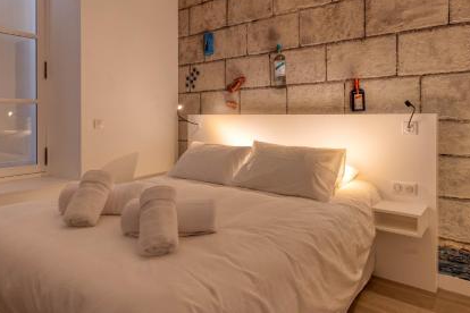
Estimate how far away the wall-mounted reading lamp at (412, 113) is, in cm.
231.9
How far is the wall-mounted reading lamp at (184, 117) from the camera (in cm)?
383.8
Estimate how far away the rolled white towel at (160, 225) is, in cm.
132.2
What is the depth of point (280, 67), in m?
3.021
